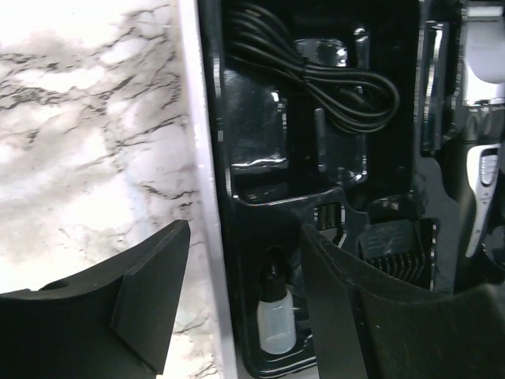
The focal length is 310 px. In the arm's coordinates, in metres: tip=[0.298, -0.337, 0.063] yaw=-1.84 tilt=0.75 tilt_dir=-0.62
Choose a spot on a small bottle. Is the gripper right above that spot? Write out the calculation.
Small bottle: at (276, 316)
Spot straight below the gripper: (241, 232)
Offset right in the picture ≈ 0.015 m
Offset up in the picture ≈ -0.045 m
Picture right, in the arm's axes = (cos(yaw), sin(yaw)) = (cos(-1.84), sin(-1.84)) = (-0.266, -0.964)
Picture up, in the arm's axes = (-sin(yaw), cos(yaw)) = (0.964, -0.266)
Move = offset right × picture right + offset up × picture up = 0.015 × (-0.266, -0.964) + (-0.045) × (0.964, -0.266) = (-0.047, -0.002) m
Goal = tip + move = (0.298, -0.337) + (-0.047, -0.002) = (0.251, -0.339) m
Distance to move = √((-0.047)² + (-0.002)²) = 0.047 m
Lined up (within 0.02 m)? 0.047 ≥ 0.02, so no
